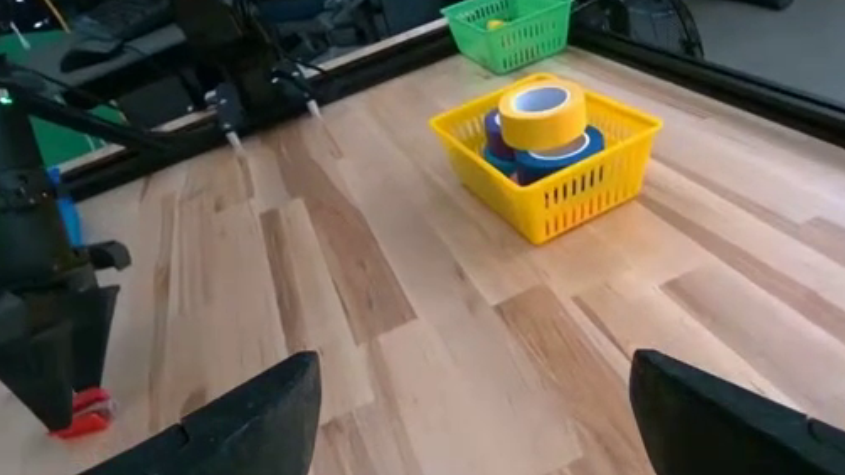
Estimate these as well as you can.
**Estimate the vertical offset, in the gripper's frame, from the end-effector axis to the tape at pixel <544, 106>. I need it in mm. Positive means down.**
-33

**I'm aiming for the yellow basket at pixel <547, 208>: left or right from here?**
right

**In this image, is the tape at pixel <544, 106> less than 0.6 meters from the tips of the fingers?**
Yes

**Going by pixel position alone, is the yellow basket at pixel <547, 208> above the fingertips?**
Yes

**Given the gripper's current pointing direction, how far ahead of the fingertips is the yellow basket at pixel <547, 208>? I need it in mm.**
254

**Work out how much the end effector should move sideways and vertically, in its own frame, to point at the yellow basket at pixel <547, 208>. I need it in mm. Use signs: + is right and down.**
65, 26

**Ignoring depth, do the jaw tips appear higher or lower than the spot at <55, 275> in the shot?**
Lower

